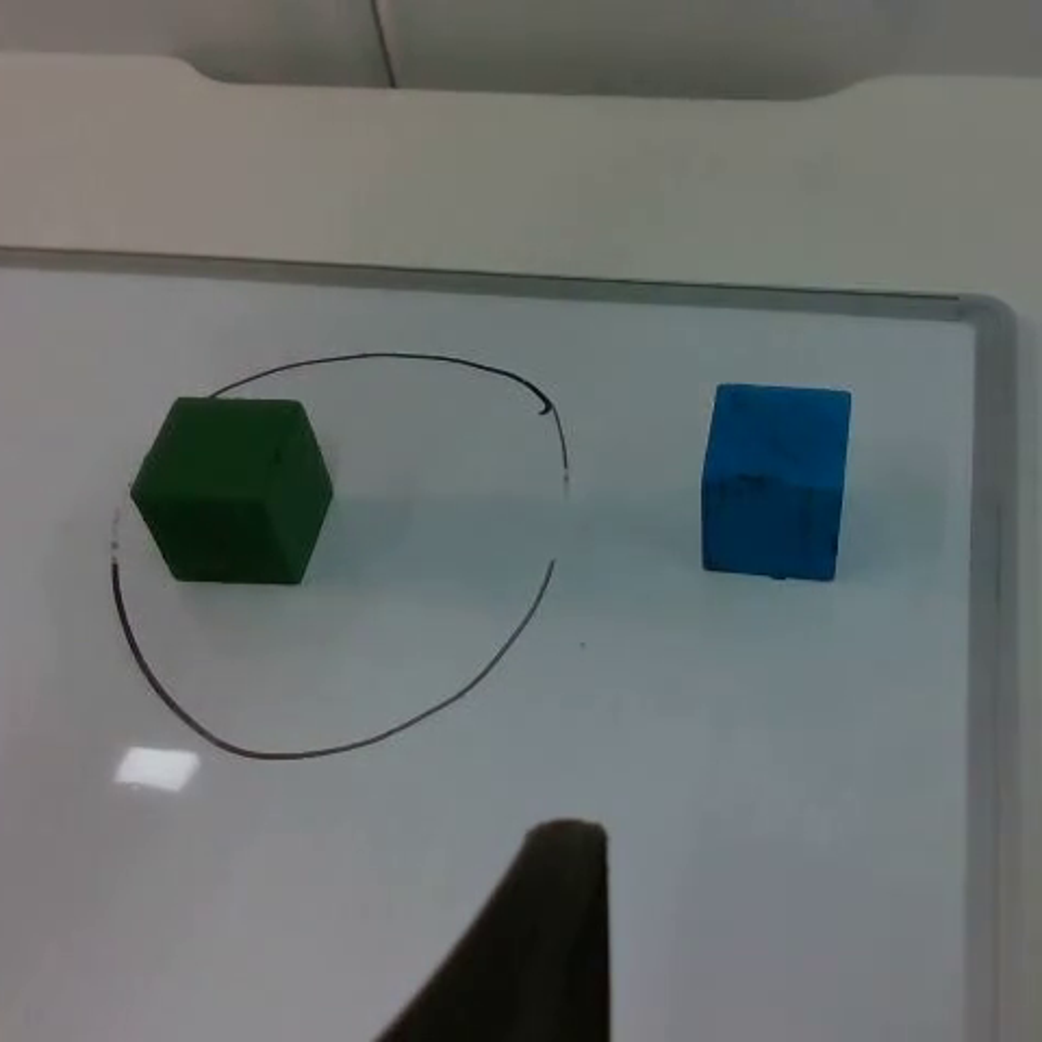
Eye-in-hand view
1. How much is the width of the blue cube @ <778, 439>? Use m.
0.046 meters wide.
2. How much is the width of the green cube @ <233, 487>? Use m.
0.073 meters wide.
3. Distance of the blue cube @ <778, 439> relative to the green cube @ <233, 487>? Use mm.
~188 millimeters
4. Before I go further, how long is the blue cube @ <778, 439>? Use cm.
I'd guess 6.7 centimeters.
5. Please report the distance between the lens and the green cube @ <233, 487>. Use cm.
I'd estimate 45.6 centimeters.
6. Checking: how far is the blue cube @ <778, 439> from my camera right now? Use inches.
It's about 17.9 inches away.
